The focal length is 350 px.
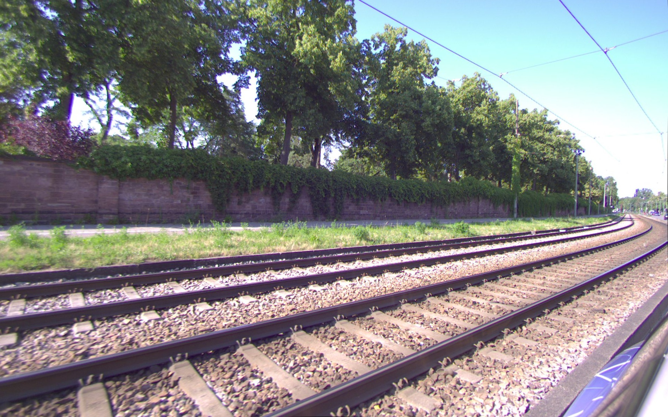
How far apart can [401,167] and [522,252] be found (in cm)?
2081

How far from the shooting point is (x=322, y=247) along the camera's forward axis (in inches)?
363

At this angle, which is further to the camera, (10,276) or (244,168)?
(244,168)

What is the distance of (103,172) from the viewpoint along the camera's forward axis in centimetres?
1222

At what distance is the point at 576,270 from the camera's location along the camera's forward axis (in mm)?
8409

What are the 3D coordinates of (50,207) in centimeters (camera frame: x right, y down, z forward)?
(-922, 11, 1142)

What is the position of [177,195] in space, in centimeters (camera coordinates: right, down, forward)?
(-619, -35, 1411)

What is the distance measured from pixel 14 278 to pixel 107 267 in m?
1.19

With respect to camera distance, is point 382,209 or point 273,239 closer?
point 273,239

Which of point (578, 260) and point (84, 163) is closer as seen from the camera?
point (578, 260)

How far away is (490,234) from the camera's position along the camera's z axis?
15.4 m

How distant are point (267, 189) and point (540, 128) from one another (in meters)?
51.4

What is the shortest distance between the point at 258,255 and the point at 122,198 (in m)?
7.93

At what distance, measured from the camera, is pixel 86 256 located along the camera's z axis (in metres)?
6.30

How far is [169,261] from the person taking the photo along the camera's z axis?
21.8ft

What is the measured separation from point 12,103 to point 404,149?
84.4 ft

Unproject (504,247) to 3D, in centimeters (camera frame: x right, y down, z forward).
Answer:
(632, 151, 1247)

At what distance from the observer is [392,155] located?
26.8 meters

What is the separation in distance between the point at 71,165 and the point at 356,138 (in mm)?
19955

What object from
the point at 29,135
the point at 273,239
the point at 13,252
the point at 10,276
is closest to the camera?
the point at 10,276

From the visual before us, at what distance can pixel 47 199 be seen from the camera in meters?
11.3

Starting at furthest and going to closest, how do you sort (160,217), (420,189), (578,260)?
1. (420,189)
2. (160,217)
3. (578,260)

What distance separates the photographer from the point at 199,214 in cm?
1467
